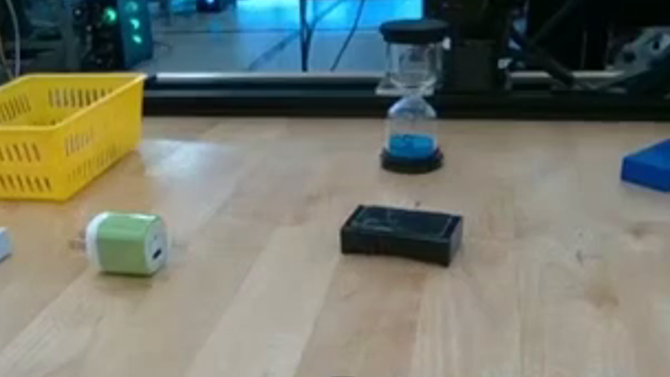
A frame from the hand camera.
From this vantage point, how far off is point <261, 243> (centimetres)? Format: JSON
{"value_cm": 41.7}

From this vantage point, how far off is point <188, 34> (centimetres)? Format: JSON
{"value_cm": 467.2}

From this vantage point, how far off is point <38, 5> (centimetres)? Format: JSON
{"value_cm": 403.7}

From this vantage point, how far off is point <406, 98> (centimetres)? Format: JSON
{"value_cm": 51.9}

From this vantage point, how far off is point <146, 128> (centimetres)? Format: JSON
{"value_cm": 64.4}

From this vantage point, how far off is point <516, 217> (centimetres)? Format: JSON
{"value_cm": 43.5}

